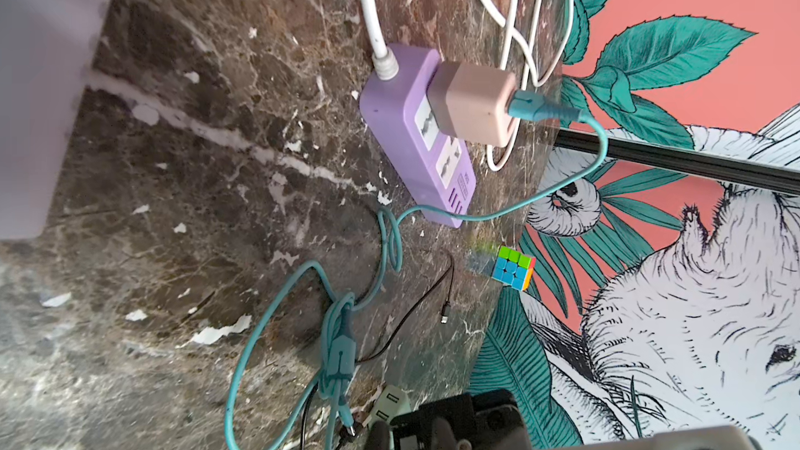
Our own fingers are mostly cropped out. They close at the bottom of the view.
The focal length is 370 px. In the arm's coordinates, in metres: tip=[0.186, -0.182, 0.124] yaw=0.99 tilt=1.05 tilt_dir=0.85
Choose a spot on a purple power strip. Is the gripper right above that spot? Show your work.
Purple power strip: at (428, 156)
Spot straight below the gripper: (152, 282)
Offset right in the image ≈ 0.161 m
Offset up in the image ≈ -0.005 m (as if seen from straight overhead; perspective puts the point's pixel above the landing spot)
Image right, in the arm's axes = (cos(yaw), sin(yaw)) = (cos(0.99), sin(0.99)) = (0.549, 0.836)
Image up, in the arm's axes = (-sin(yaw), cos(yaw)) = (-0.836, 0.549)
Move = offset right · image right + offset up · image up = 0.161 · (0.549, 0.836) + (-0.005) · (-0.836, 0.549) = (0.093, 0.132) m
Target = tip + move = (0.186, -0.182) + (0.093, 0.132) = (0.279, -0.050) m
Length of the move = √(0.093² + 0.132²) = 0.161 m
Lined up (within 0.02 m)? 0.161 ≥ 0.02, so no
